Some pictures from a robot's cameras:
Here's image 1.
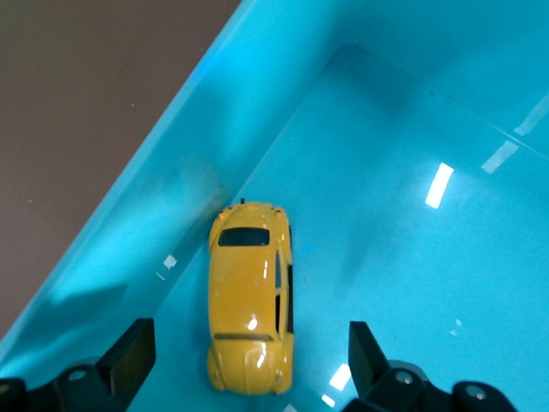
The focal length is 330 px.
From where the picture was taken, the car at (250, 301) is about 0.164 meters away.
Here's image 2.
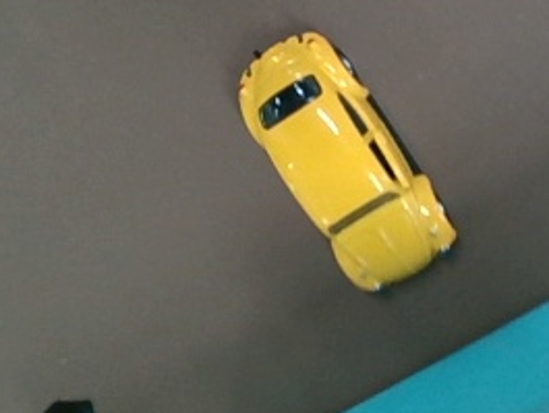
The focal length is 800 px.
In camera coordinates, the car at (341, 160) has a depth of 0.300 meters.
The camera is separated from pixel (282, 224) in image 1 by 0.178 meters.
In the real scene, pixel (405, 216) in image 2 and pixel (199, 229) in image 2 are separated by 0.089 meters, point to point.
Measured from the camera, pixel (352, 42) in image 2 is 0.311 meters away.
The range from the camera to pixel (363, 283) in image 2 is 0.326 meters.
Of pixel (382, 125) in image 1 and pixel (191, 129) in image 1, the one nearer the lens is pixel (191, 129) in image 1.
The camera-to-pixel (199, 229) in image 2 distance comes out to 0.345 meters.
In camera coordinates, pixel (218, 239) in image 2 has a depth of 0.345 meters.
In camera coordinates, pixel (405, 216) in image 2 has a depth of 0.308 meters.
